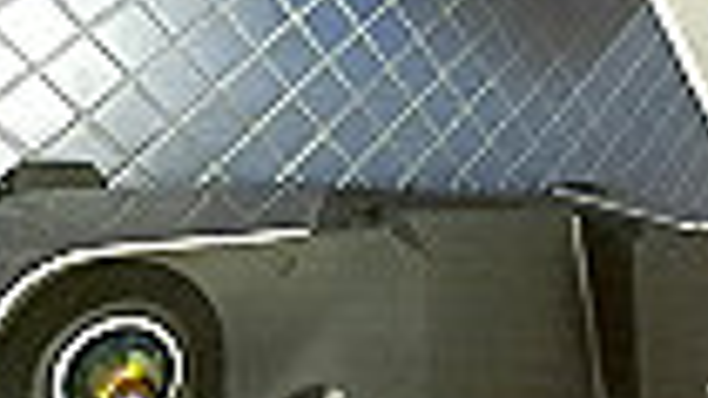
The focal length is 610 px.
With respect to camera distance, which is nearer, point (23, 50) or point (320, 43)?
point (23, 50)

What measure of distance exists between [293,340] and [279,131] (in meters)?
0.311

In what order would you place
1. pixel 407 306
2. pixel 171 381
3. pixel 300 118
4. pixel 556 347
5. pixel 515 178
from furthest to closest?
1. pixel 515 178
2. pixel 300 118
3. pixel 556 347
4. pixel 407 306
5. pixel 171 381

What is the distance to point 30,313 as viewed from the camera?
0.887ft

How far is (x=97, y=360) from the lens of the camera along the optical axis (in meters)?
0.267

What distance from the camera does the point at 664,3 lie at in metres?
0.840

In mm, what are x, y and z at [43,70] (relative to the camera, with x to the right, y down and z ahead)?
(-250, -104, 507)

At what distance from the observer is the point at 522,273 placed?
17.95 inches

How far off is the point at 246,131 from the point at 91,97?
0.443ft

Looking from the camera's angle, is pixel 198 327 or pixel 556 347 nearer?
pixel 198 327

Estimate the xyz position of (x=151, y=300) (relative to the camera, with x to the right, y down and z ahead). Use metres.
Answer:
(-0.092, 0.046, 0.286)

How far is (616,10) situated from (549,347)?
22.09 inches

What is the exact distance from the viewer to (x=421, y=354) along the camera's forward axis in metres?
0.363

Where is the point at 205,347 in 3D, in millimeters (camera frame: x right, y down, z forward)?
(-72, 72, 304)

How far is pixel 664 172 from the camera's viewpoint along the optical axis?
0.884m

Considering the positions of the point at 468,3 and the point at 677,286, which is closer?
the point at 677,286

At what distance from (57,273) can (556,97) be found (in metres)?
0.651

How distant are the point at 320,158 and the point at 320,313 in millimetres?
305

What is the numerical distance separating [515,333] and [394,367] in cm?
13.1

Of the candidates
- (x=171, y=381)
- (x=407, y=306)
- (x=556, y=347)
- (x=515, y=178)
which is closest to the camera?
(x=171, y=381)

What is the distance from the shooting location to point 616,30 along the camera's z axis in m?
0.811

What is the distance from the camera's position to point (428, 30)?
0.670 metres

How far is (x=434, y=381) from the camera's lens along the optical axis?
1.333ft
